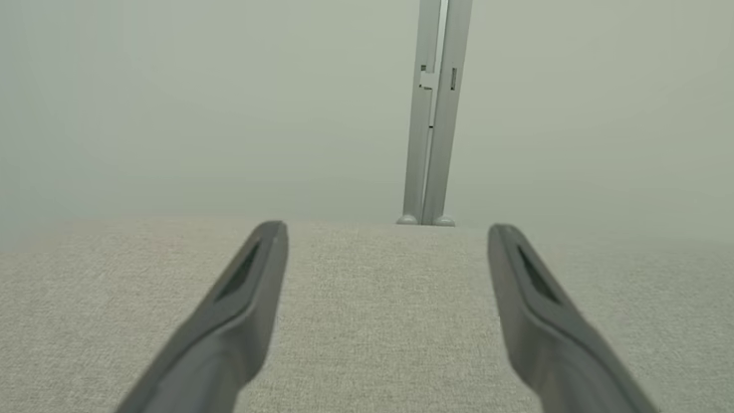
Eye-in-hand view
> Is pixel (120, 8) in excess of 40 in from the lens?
Nope.
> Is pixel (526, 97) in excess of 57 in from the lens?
Nope.
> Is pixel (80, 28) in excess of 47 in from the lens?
Nope.
